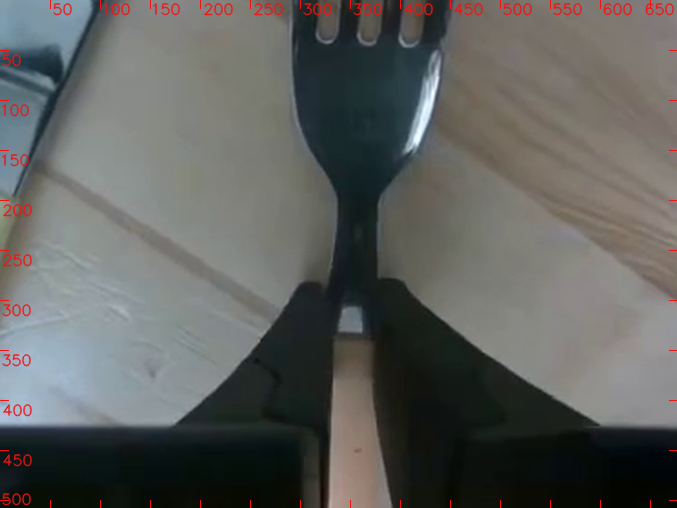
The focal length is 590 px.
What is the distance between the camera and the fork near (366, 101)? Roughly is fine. 8 cm
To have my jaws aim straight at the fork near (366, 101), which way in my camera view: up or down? Up
